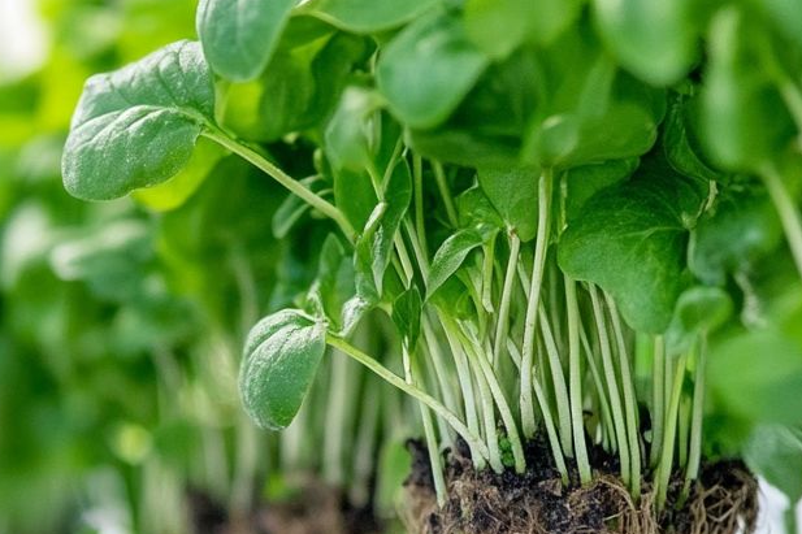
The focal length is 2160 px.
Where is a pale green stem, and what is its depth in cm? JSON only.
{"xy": [534, 303], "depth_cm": 38.6}
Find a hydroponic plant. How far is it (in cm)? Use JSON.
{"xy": [225, 517], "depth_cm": 50.2}
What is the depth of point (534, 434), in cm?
40.3
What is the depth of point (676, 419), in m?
0.39
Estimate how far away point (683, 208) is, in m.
0.38
